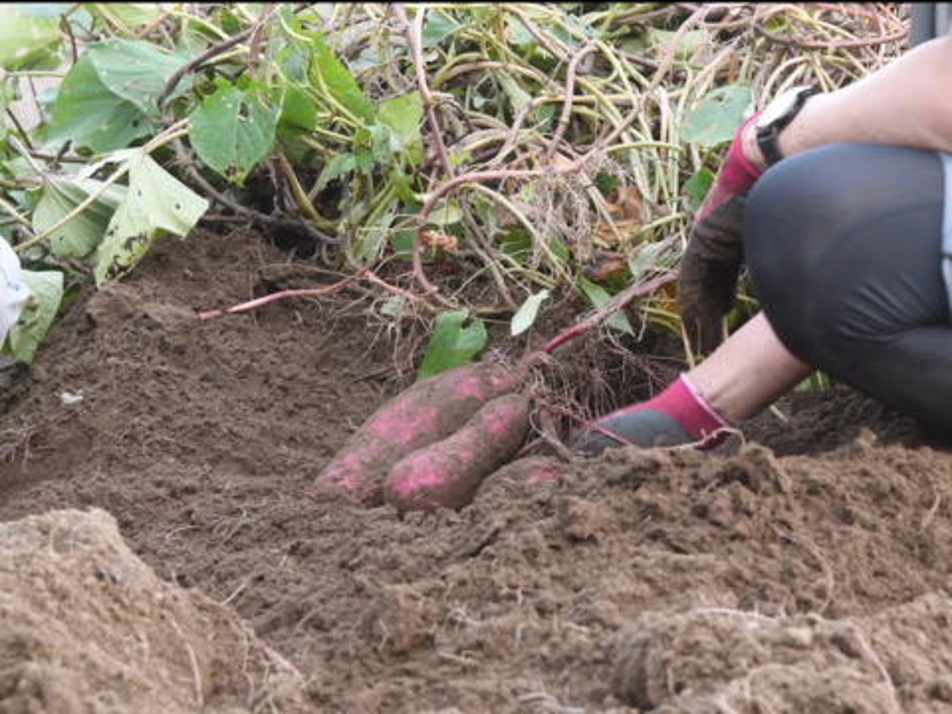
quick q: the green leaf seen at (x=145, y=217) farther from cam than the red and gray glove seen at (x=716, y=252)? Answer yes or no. yes
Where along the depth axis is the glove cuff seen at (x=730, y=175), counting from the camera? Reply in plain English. The camera is separated from the glove cuff seen at (x=730, y=175) by 1.48 m.
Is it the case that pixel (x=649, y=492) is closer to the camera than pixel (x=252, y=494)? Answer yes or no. yes
